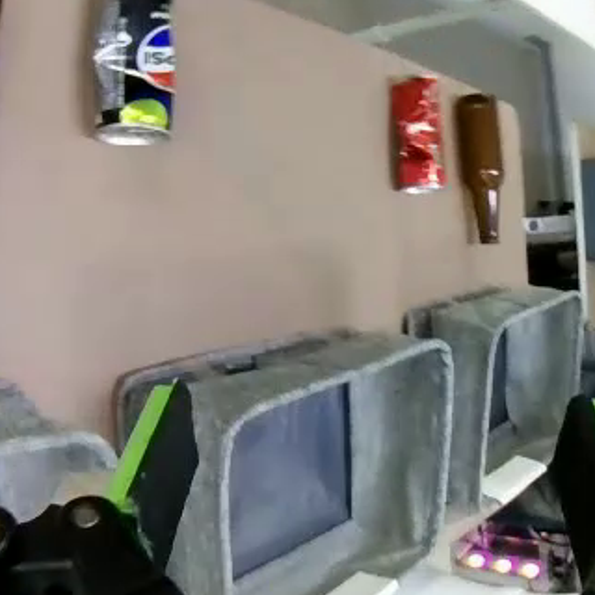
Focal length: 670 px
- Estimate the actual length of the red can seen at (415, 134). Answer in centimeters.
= 12.5
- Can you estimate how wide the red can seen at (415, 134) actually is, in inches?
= 2.2
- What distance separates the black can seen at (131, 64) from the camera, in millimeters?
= 433
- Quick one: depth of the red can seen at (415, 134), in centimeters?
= 71.8
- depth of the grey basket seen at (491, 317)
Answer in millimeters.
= 714
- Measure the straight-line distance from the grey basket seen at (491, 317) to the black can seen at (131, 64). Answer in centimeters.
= 46.3
